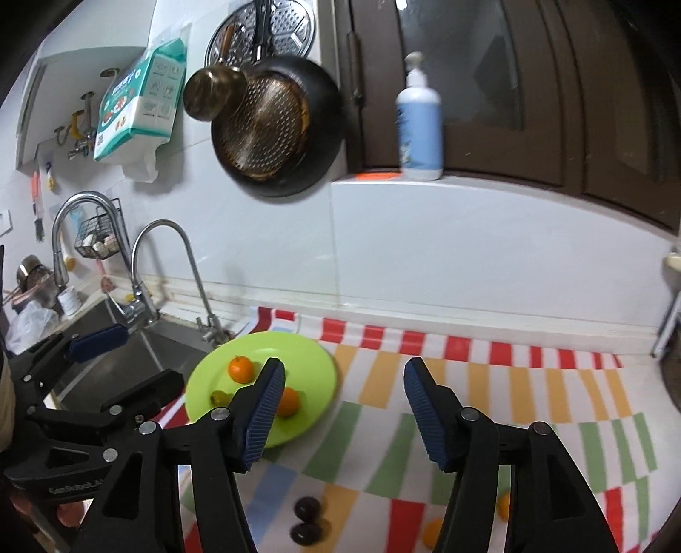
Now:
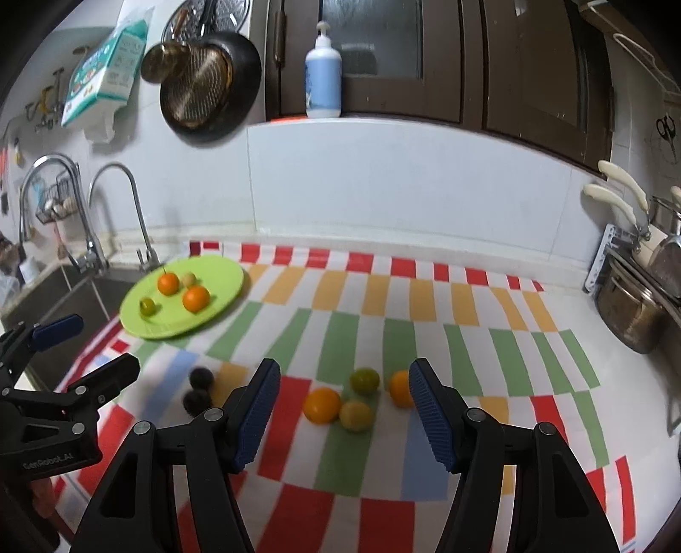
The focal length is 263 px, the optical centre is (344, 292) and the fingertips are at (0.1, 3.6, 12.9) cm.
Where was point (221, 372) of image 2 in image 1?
[326, 496]
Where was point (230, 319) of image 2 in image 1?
[326, 426]
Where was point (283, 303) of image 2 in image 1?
[383, 406]
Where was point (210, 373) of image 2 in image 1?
[319, 504]
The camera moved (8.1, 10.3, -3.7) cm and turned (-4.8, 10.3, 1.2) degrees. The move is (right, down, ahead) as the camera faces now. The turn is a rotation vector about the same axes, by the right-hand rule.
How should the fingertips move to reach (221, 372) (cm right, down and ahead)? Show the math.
Match in image 1: (326, 496)
Lens distortion: too large to triangulate
Estimated depth ≈ 25.5 cm
Right of the camera ≈ -13.5 cm
Down from the camera ≈ 8.7 cm
Offset = (right, down, depth) − fingertips = (-13.5, 8.7, 25.5) − (0.1, 3.6, 12.9) = (-13.6, 5.1, 12.6) cm
Would the fingertips close on that exact spot? no
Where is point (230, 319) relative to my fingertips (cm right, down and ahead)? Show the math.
Match in image 1: (326, 426)
Lens distortion: too large to triangulate
Estimated depth ≈ 33.0 cm
Right of the camera ≈ -15.4 cm
Down from the camera ≈ 3.6 cm
Offset = (right, down, depth) − fingertips = (-15.4, 3.6, 33.0) − (0.1, 3.6, 12.9) = (-15.5, 0.0, 20.1) cm
Would the fingertips close on that exact spot? no
